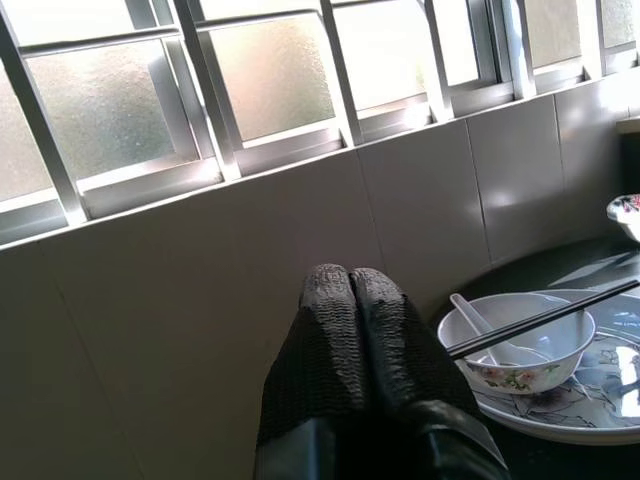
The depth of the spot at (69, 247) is 42.6 centimetres.
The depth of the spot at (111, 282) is 44.6 centimetres.
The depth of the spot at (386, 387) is 6.1 centimetres.
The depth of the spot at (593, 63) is 79.2 centimetres.
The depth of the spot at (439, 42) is 62.3 centimetres.
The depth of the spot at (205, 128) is 53.5 centimetres.
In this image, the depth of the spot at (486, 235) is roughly 64.3 centimetres.
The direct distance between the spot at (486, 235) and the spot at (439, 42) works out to 31.1 centimetres.
